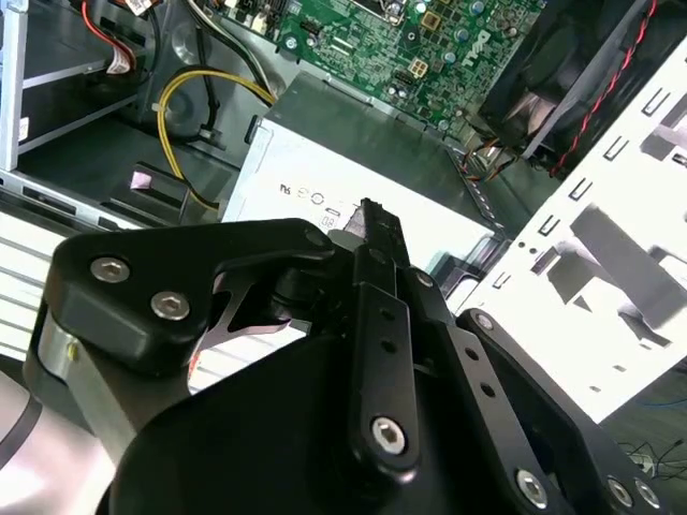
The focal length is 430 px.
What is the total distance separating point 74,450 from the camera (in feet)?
1.303

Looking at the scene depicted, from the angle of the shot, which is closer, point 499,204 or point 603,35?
point 603,35

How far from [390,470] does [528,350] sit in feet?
1.546

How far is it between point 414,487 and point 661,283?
0.304 m

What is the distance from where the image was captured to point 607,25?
0.192 meters

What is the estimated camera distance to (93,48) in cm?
27.1

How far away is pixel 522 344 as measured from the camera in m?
0.475

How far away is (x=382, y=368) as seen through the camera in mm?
79

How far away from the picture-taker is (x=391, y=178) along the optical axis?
0.216 m

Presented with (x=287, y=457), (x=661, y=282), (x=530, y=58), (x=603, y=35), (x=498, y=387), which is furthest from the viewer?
(x=661, y=282)

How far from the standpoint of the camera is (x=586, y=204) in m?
0.199

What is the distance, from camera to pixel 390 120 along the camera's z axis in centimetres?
33.3

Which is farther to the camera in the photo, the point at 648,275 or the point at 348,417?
the point at 648,275

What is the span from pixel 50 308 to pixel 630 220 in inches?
17.35

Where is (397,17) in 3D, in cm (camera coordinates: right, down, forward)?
(3.9, -16.6, 29.6)

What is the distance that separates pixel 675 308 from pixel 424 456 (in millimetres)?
277

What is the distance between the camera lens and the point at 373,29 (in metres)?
0.304

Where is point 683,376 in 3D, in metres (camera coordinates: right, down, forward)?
(1.318, 0.472, 1.624)

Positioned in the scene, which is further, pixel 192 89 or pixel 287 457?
pixel 192 89

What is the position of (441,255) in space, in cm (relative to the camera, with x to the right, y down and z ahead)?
(5.5, 0.1, 23.5)

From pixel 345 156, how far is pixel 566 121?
0.104 metres

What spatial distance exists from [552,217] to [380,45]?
185 mm

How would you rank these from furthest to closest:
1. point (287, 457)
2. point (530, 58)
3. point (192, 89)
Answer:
point (192, 89) → point (530, 58) → point (287, 457)
